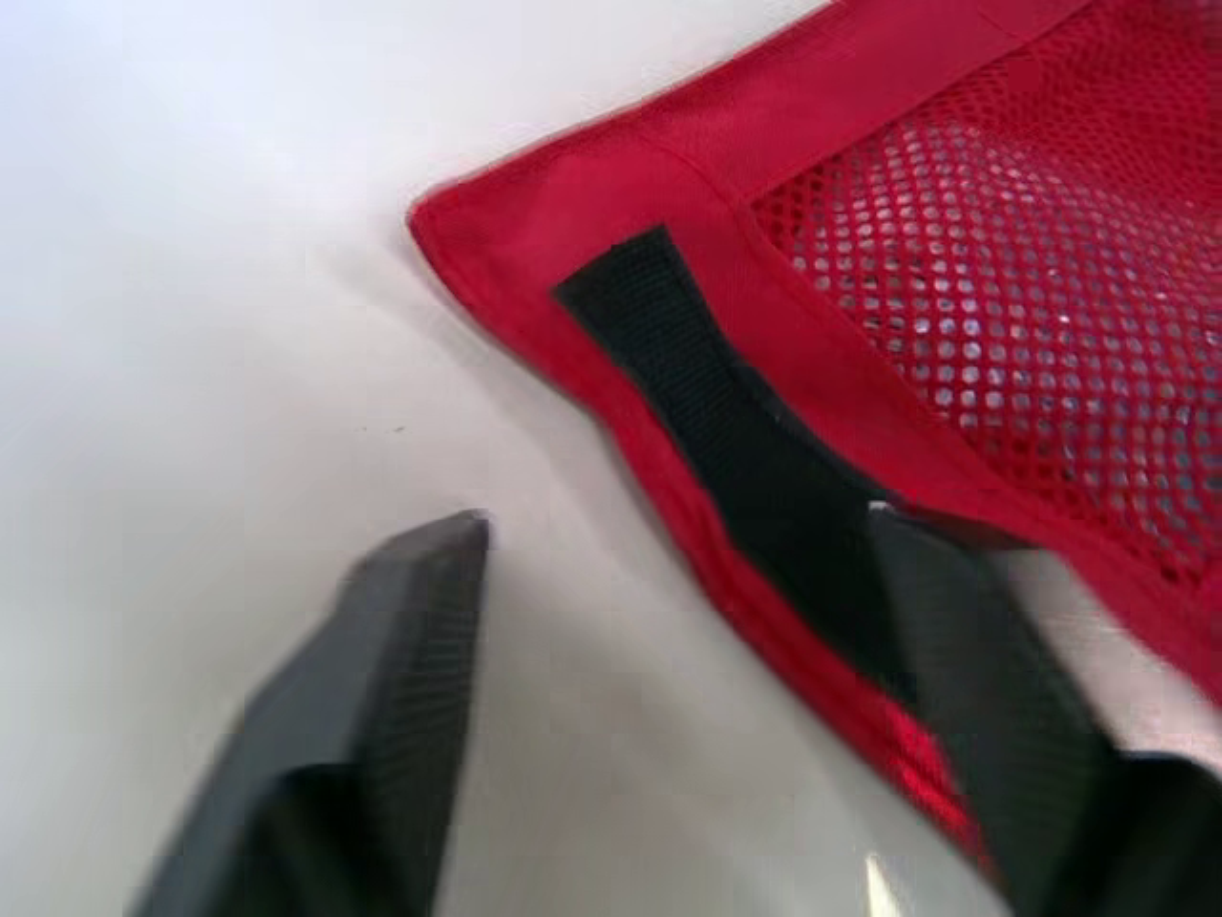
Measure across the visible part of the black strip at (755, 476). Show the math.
Real size ≈ 1.9 cm
Endpoints: (719, 507), (808, 433)
Apparent size = √((808 - 719)² + (507 - 433)²) = 116 px
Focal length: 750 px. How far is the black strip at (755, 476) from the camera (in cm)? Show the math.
Distance from the camera = focal length × real size / apparent size = 750 × 1.9 / 116 = 12.3 cm
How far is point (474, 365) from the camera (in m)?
0.12
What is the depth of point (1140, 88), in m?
0.17
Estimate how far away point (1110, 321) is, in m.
0.13
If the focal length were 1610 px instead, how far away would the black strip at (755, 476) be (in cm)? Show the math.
Distance from the camera = focal length × real size / apparent size = 1610 × 1.9 / 116 = 26.4 cm
